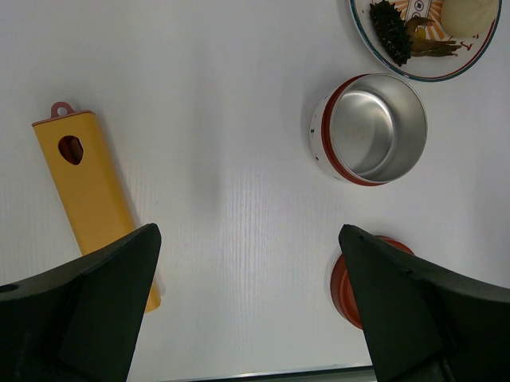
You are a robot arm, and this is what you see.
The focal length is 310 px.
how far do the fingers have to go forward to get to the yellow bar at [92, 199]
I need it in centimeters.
9.6 cm
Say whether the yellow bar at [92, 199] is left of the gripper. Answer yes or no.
Yes
